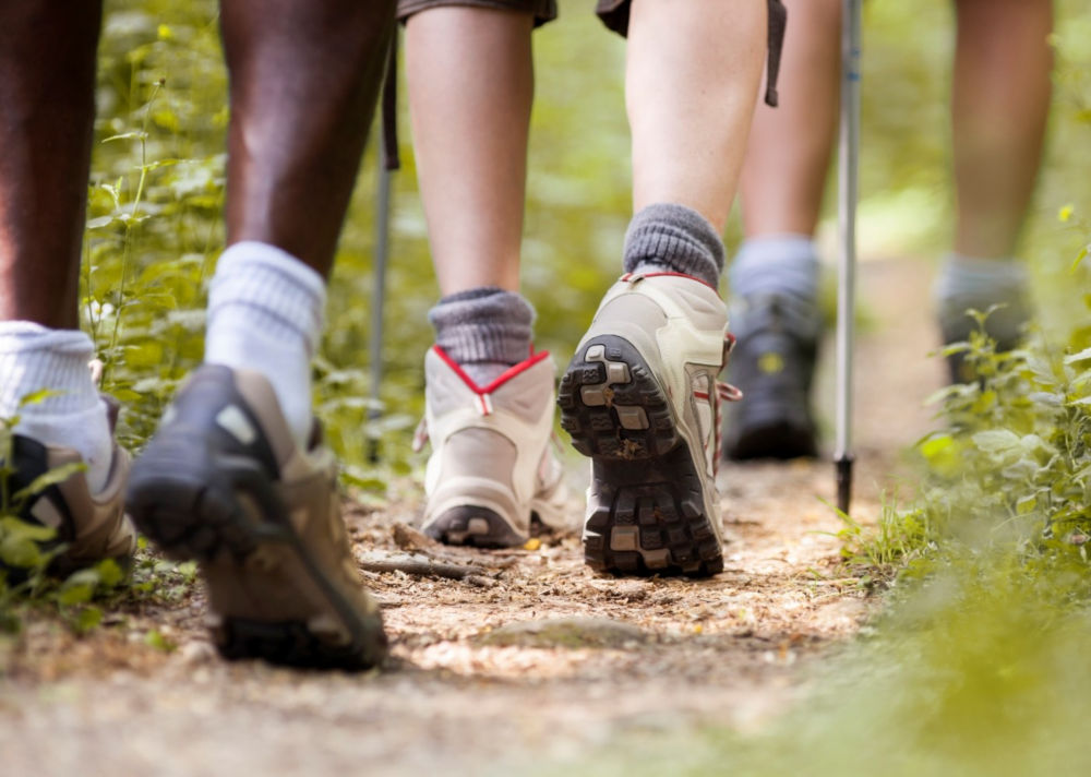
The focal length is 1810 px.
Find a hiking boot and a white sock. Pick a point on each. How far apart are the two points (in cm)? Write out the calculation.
Hiking boot: at (255, 526), depth ≈ 115.9 cm
White sock: at (268, 324), depth ≈ 120.6 cm
Gap in the image plane ≈ 13.1 cm
Depth gap = 120.6 - 115.9 = 4.7 cm
Distance = √(gap in the image plane² + depth gap²) = √(13.1² + 4.7²) = 13.9 cm
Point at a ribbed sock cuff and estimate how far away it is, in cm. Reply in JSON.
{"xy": [266, 295], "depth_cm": 120.2}
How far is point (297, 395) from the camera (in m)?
1.204
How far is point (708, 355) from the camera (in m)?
1.543
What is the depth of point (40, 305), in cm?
134.4
